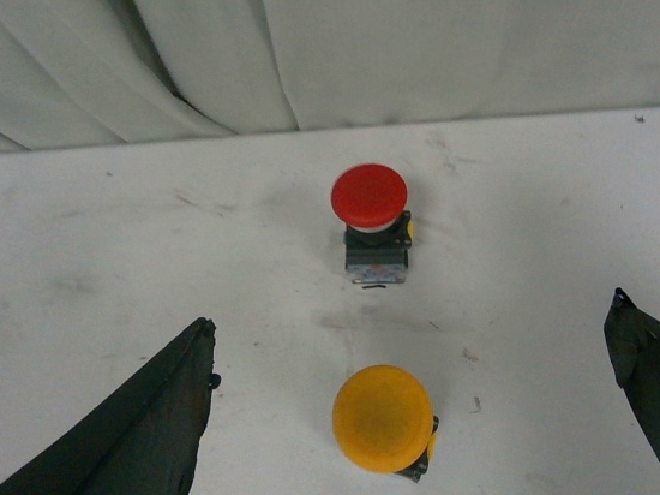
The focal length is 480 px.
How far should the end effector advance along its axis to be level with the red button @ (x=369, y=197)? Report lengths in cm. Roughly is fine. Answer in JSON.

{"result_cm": 13}

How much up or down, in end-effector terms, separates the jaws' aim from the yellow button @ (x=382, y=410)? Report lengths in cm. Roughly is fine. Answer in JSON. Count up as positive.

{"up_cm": -8}

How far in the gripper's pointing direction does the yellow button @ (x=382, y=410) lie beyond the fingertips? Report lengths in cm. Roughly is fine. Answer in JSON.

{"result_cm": 4}

